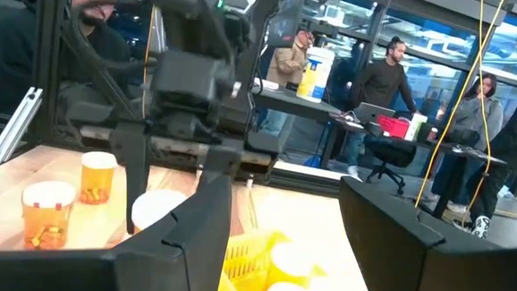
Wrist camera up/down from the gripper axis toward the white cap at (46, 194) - Down
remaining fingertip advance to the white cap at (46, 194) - 16.6 cm
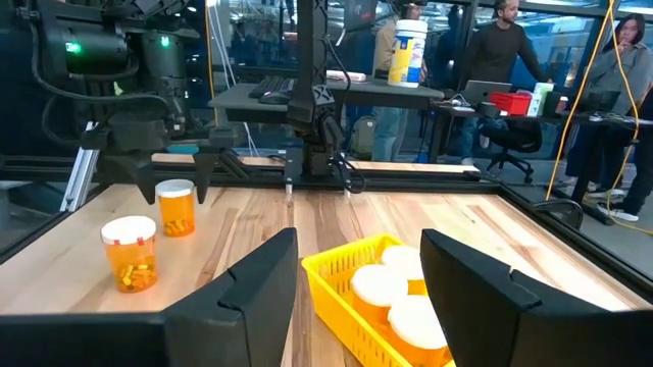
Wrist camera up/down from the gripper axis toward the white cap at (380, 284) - Down
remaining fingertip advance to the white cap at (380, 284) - 12.8 cm
